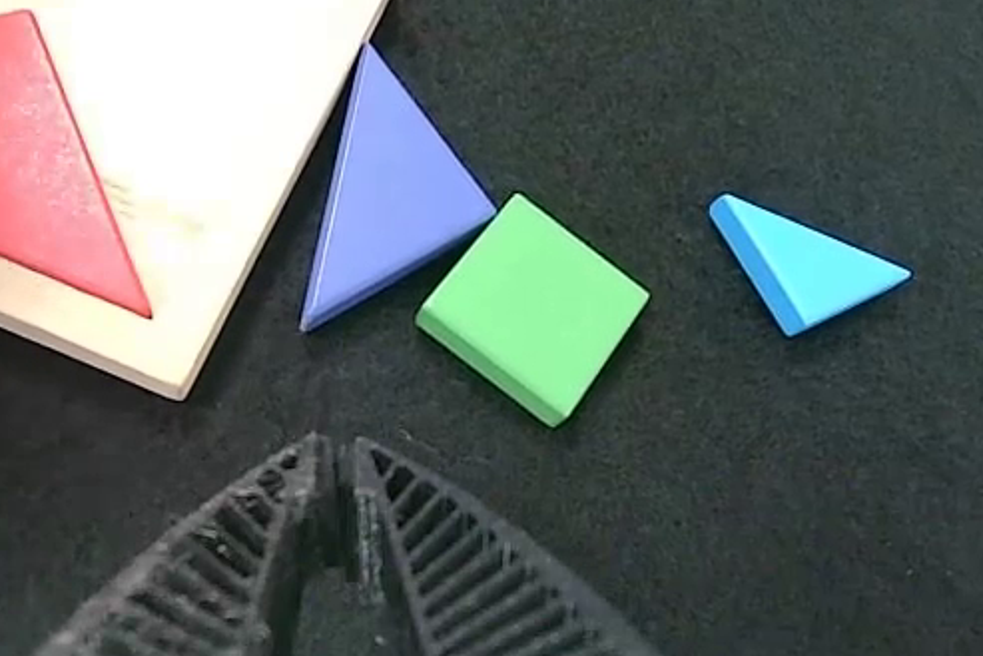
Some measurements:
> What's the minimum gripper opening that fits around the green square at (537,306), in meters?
~0.035 meters
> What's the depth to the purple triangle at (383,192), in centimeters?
~18.2 centimeters
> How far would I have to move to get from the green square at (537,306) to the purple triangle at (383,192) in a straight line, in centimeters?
~3.8 centimeters
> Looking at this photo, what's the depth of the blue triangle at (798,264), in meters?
~0.199 meters
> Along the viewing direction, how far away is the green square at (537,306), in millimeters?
~179 millimeters
